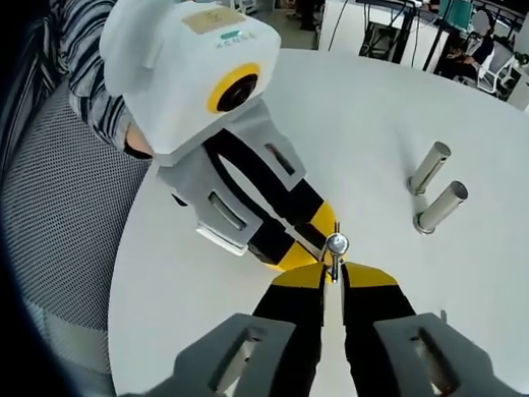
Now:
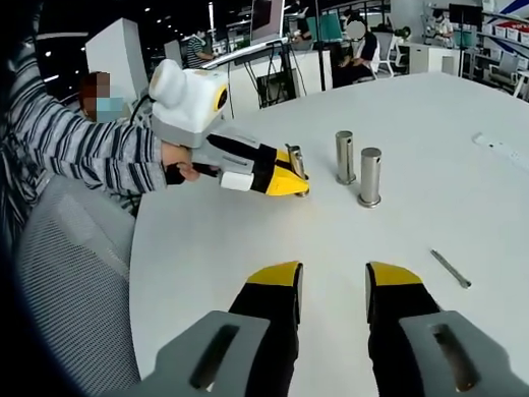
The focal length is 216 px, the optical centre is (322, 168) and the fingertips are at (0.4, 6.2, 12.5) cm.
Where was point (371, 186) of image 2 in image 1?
[436, 216]
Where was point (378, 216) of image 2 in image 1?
[425, 246]
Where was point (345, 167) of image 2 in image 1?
[423, 177]
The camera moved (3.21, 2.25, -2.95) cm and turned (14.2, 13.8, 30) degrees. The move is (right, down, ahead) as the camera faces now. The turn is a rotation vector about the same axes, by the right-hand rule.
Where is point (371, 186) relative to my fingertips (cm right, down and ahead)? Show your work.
Same point in image 1: (436, 216)
Lens distortion: too large to triangulate
Depth ≈ 21.6 cm
Right of the camera = (x − centre x) × depth / focal length = (371 − 322) × 21.6 / 216 = 4.9 cm
Down from the camera = (y − centre y) × depth / focal length = (186 − 168) × 21.6 / 216 = 1.8 cm
Offset = (right, down, depth) − fingertips = (4.9, 1.8, 21.6) − (0.4, 6.2, 12.5) = (4.5, -4.4, 9.1) cm
Between the fingers? no
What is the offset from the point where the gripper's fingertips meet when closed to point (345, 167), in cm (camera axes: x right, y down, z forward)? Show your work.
Same point in image 1: (423, 177)
Lens distortion: too large to triangulate
Depth ≈ 25.5 cm
Right of the camera = (x − centre x) × depth / focal length = (345 − 322) × 25.5 / 216 = 2.7 cm
Down from the camera = (y − centre y) × depth / focal length = (167 − 168) × 25.5 / 216 = -0.1 cm
Offset = (right, down, depth) − fingertips = (2.7, -0.1, 25.5) − (0.4, 6.2, 12.5) = (2.3, -6.3, 13.0) cm
Between the fingers? no
